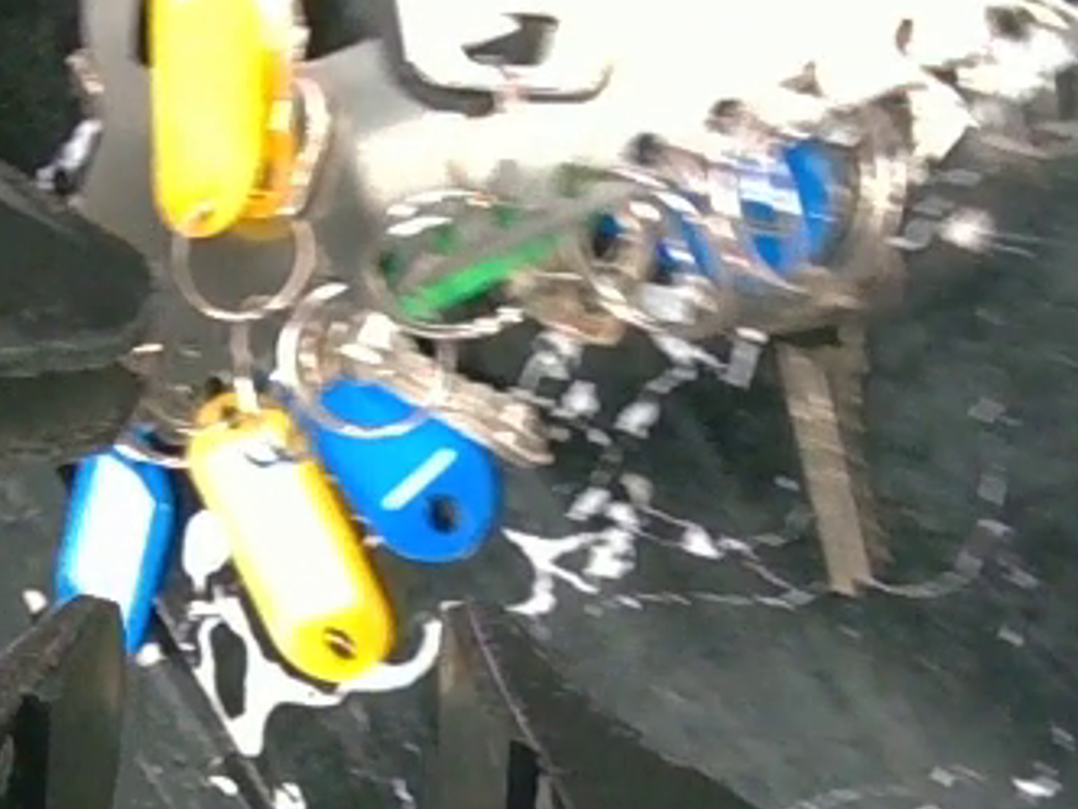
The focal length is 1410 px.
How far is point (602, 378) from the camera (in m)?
0.186
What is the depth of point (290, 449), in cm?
21.5
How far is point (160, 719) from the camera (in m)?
0.260
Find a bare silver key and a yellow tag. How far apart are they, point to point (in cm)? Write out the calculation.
Bare silver key: at (816, 365), depth ≈ 16.9 cm
Yellow tag: at (261, 485), depth ≈ 21.9 cm
Offset in the image plane ≈ 7.1 cm
Depth offset = 21.9 - 16.9 = 5.0 cm
Total distance = √(offset in the image plane² + depth offset²) = √(7.1² + 5.0²) = 8.7 cm
